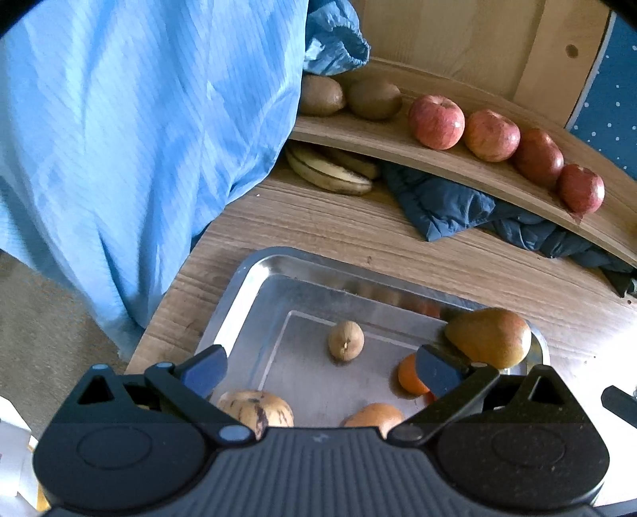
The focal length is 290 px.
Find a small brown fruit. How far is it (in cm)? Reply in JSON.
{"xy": [346, 340], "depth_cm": 21.0}
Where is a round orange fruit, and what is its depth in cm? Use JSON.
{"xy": [408, 378], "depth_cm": 20.1}
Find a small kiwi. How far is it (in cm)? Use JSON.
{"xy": [321, 94], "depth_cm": 28.2}
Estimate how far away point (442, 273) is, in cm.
28.0
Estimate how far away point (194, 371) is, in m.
0.10
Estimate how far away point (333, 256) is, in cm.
28.2
